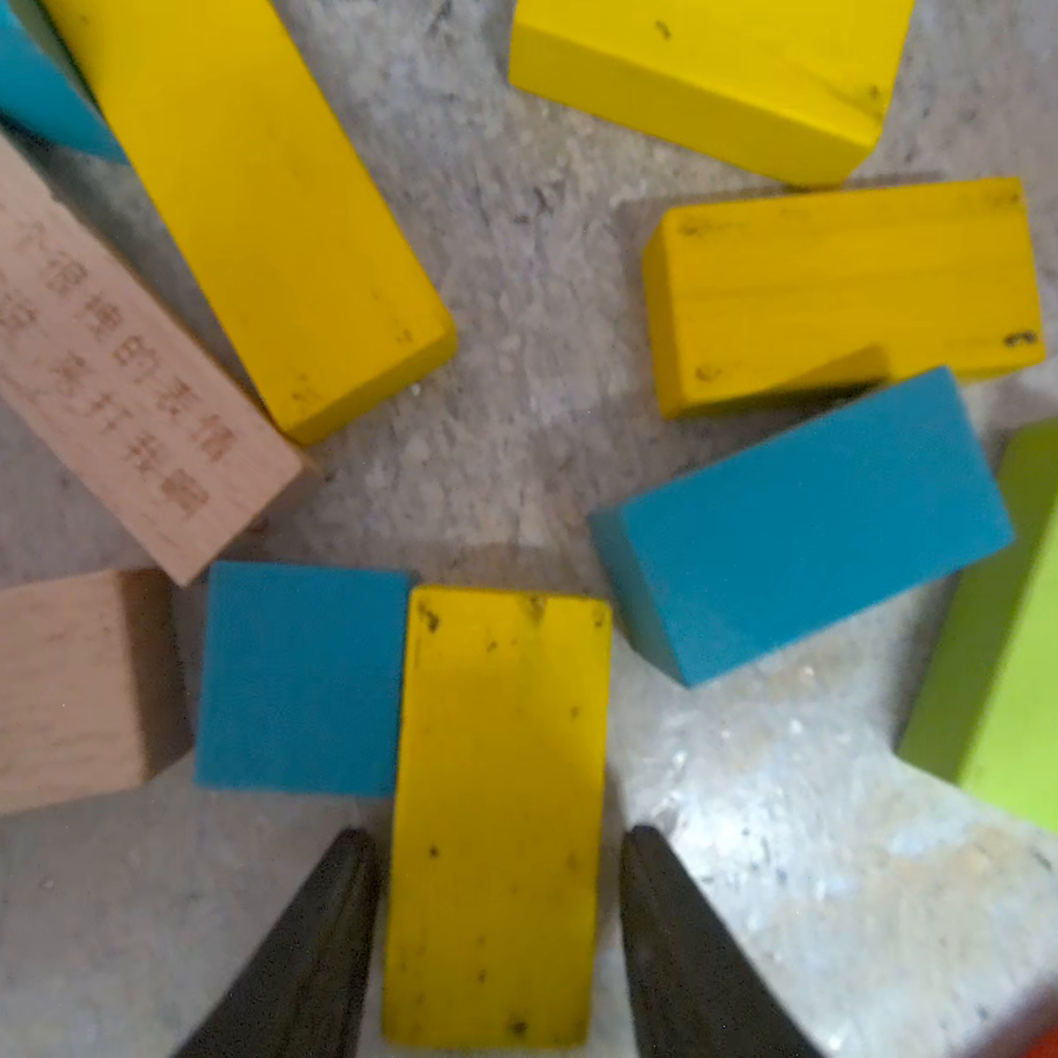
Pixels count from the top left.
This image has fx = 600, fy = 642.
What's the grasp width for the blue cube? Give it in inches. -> about 1.1 inches
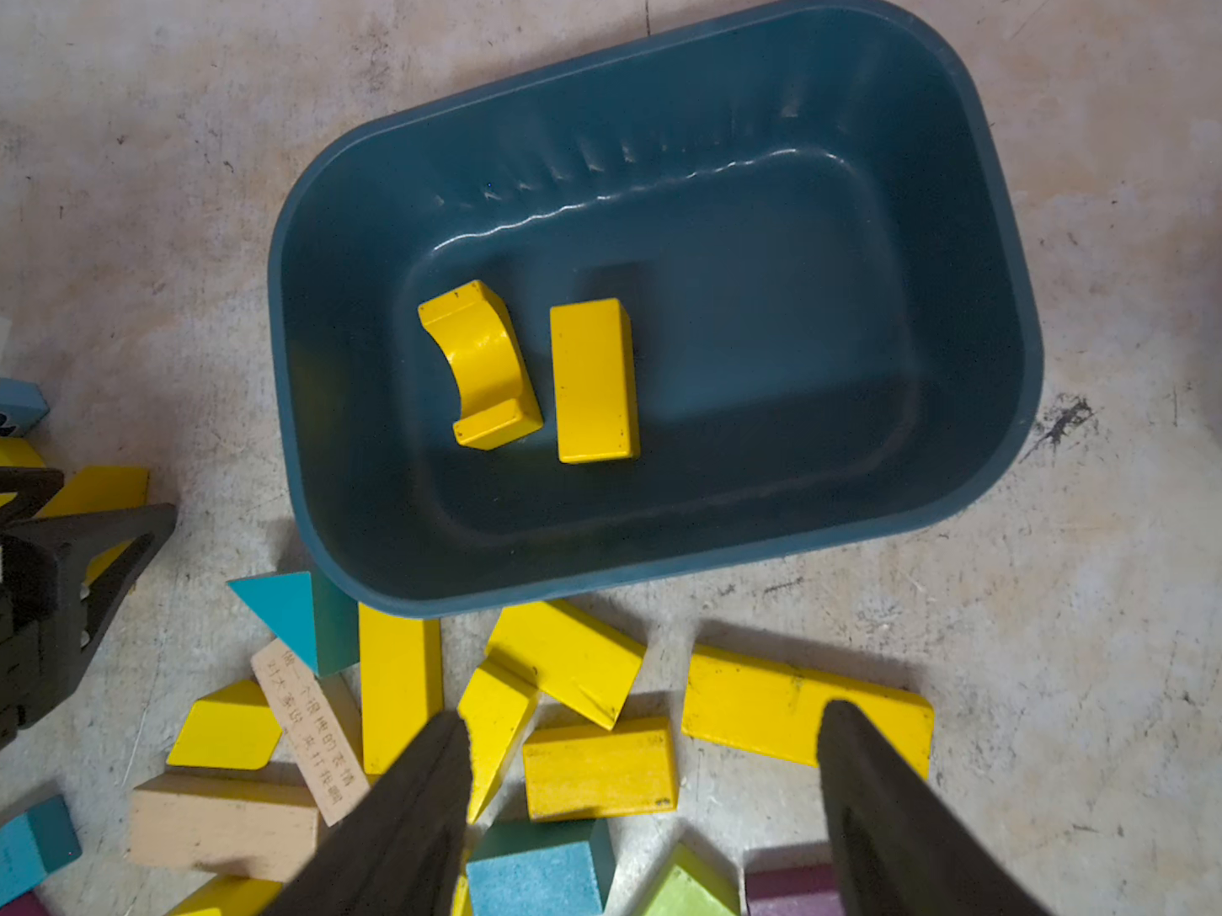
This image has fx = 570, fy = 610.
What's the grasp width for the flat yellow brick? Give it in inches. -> about 1.2 inches
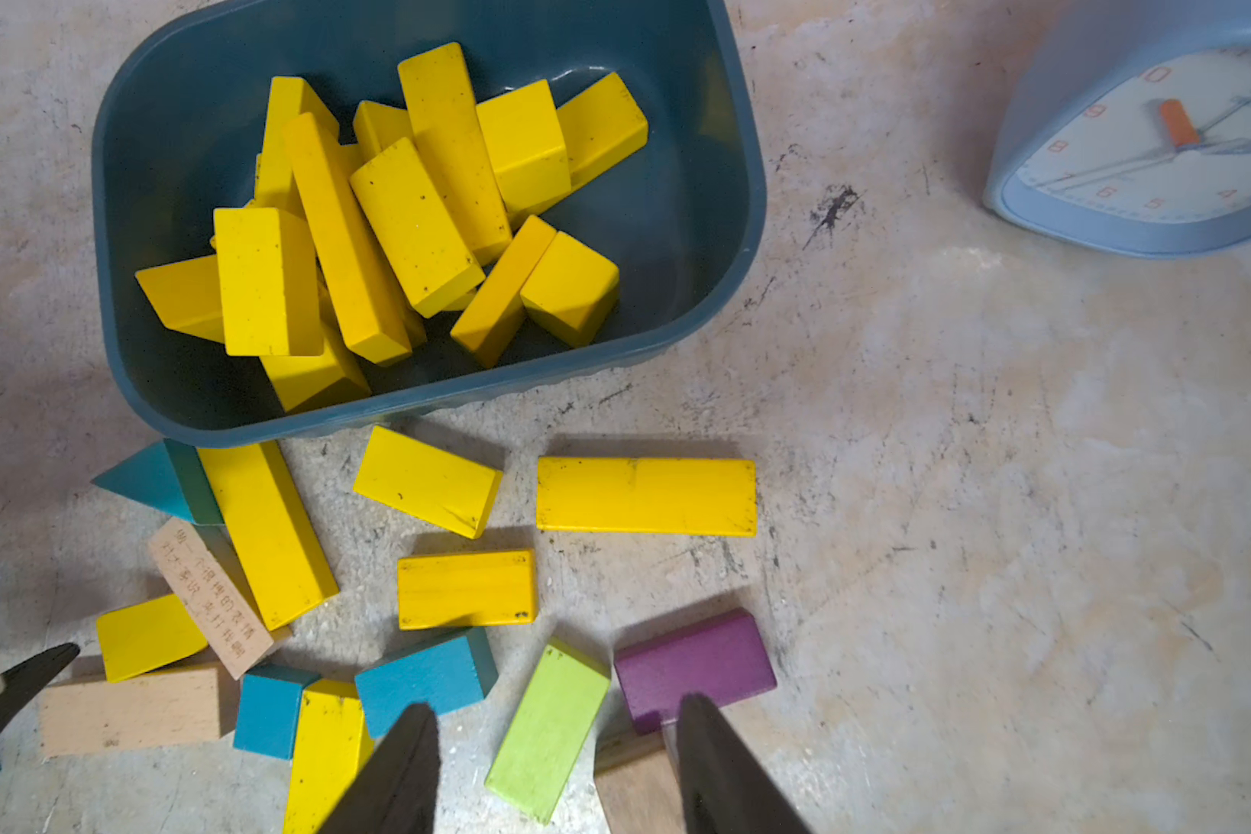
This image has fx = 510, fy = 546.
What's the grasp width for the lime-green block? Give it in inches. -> about 1.2 inches
